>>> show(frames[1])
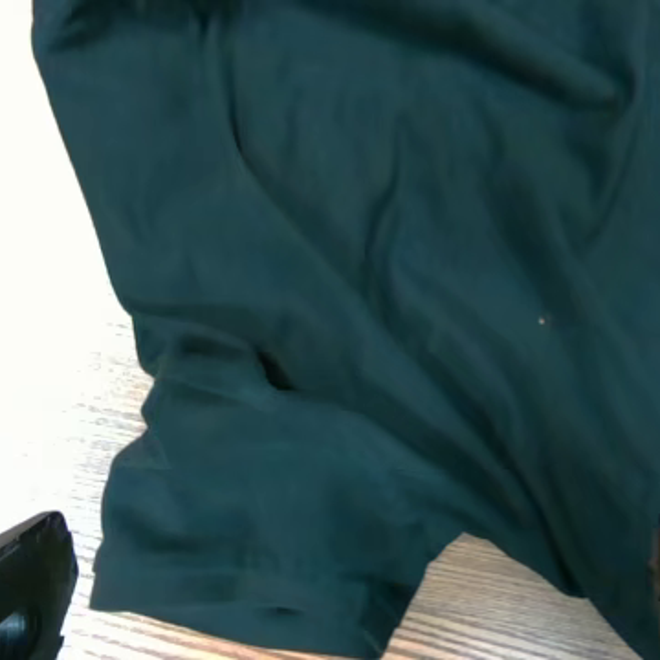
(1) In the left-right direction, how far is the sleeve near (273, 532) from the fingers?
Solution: left by 1.7 in
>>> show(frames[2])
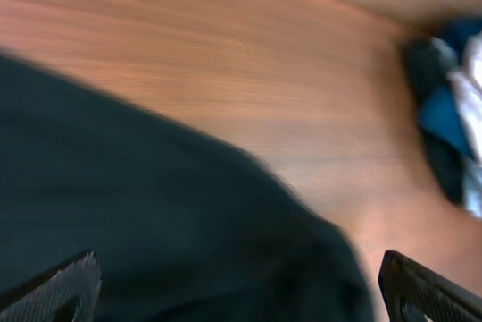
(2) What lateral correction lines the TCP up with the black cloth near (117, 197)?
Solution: left by 3.5 in
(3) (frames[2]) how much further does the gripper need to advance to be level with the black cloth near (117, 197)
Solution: 4.1 in
